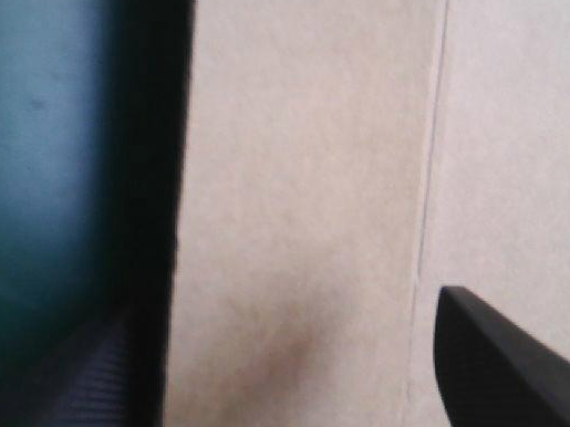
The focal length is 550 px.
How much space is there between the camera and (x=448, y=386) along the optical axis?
113mm

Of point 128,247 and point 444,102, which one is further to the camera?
point 444,102

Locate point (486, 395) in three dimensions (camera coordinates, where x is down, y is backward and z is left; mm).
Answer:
(31, -96, -34)

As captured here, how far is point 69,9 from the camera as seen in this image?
0.100 meters

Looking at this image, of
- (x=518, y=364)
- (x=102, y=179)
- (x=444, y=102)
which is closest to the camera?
(x=518, y=364)

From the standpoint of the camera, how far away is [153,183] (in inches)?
4.52

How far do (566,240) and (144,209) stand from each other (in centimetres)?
16.3

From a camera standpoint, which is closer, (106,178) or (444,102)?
(106,178)

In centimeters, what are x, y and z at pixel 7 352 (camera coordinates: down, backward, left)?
(2.6, -10.5, 5.2)

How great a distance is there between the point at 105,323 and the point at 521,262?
148 mm

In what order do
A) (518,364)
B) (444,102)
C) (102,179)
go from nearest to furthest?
(518,364), (102,179), (444,102)

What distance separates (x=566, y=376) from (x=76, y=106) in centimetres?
9.5

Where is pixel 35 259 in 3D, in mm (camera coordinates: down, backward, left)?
(9, -105, 47)

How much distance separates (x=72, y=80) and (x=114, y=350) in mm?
51

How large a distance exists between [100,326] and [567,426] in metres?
0.075

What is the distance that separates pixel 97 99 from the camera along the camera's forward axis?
0.346ft

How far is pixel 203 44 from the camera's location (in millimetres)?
104

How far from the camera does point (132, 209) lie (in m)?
0.113

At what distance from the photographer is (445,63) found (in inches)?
6.13

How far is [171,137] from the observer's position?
11.5 cm

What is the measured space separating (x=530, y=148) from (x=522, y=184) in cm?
1.2

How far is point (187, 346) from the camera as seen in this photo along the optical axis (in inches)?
4.41

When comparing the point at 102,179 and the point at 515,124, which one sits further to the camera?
the point at 515,124
